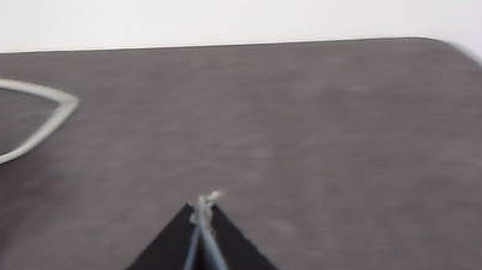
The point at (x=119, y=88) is 0.0 centimetres above the work surface.
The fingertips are 19.0 centimetres off the work surface.
